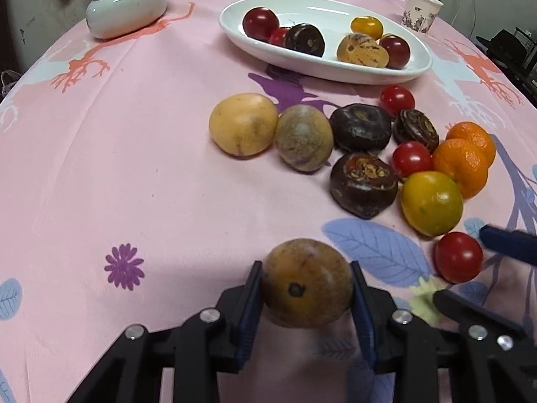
To place the red tomato seen at [458, 253] at the white oval plate seen at [331, 16], the robot would have to move it horizontally to the left in the image.
Along the image's vertical axis, the brown round fruit seen at [306, 284] is displaced from the white oval plate seen at [331, 16] in this direction: down.
With respect to the paper cup, the brown round fruit seen at [306, 284] is positioned to the left in the frame.
Compared with the paper cup, the red tomato seen at [458, 253] is, in distance from the camera, closer.
the white oval plate seen at [331, 16] is the destination; in depth from the camera, the brown round fruit seen at [306, 284] goes farther
Looking at the image, the paper cup is positioned relative to the red tomato seen at [458, 253] in this vertical direction: up.
